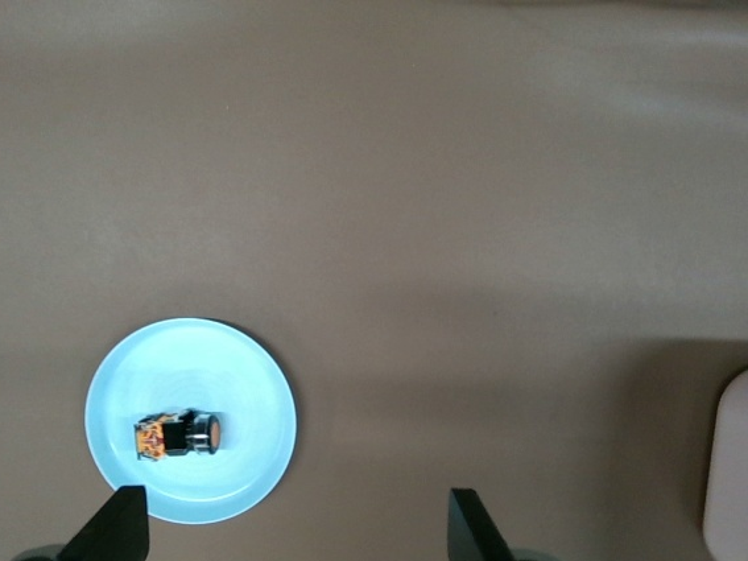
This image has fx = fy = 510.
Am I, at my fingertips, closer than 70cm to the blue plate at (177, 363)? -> yes
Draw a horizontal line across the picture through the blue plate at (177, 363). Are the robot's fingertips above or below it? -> below
